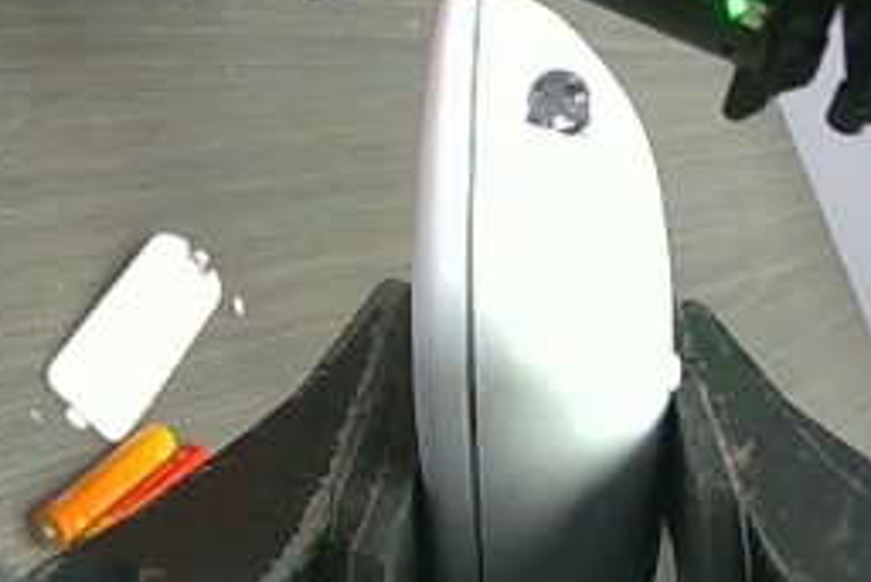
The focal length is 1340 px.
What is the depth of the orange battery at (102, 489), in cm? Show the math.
Actual span ≈ 4.1 cm
Endpoints: (39, 539), (171, 437)
Span in pixels = √((171 - 39)² + (539 - 437)²) = 167 px
Distance = focal length · actual span / span in pixels = 1340 · 4.1 / 167 = 32.9 cm
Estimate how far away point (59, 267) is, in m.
0.351
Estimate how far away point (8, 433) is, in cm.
31.9
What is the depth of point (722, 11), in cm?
29.9
